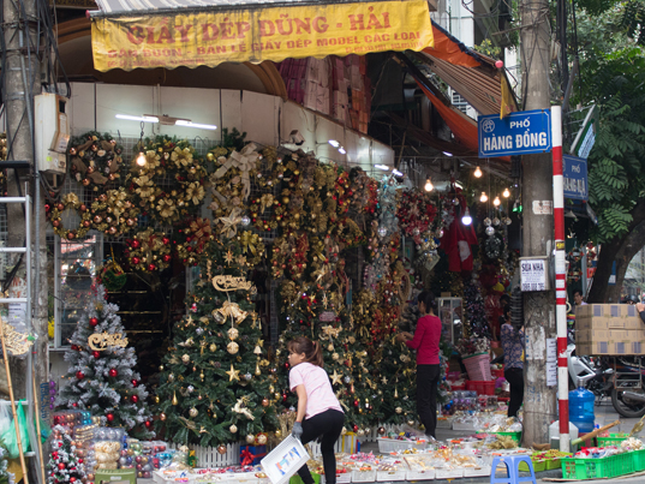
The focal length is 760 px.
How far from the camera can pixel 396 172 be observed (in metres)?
12.1

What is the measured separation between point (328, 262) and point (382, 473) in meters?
3.18

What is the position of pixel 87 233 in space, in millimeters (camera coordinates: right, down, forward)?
(-2680, -96, 8651)

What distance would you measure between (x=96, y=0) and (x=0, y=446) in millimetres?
4103

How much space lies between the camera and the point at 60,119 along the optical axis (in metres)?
6.81

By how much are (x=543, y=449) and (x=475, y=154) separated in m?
7.61

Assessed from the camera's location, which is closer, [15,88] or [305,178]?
[15,88]

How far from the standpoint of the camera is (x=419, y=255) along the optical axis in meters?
12.9

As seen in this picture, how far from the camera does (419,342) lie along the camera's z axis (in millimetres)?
9776

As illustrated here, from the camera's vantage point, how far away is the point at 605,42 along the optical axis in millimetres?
17740

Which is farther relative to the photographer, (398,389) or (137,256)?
(398,389)

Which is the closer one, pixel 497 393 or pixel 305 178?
pixel 305 178

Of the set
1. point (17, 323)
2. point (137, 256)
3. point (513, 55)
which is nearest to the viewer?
point (17, 323)

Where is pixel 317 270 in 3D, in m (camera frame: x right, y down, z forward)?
(-0.06, 0.37, 9.63)

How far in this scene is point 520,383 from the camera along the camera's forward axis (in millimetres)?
10138

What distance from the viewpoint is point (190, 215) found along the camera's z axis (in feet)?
28.5

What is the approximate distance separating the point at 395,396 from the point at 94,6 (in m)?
6.21

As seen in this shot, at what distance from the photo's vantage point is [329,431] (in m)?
6.31

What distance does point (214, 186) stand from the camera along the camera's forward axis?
858 centimetres

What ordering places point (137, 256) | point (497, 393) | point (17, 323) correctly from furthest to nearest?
1. point (497, 393)
2. point (137, 256)
3. point (17, 323)

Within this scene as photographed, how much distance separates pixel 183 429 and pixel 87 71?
15.7ft

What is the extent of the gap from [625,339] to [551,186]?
7.89 ft

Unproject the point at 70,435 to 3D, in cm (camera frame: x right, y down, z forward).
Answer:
(-248, 190, 748)
